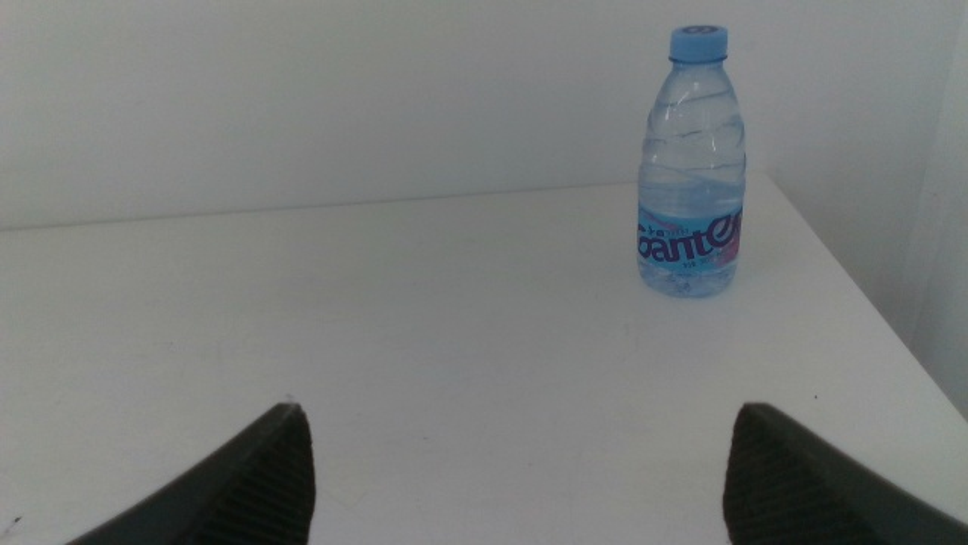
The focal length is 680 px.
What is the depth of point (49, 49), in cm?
58.4
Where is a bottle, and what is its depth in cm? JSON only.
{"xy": [693, 146], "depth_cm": 40.2}
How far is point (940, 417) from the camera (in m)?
0.342
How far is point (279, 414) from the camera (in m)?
0.108
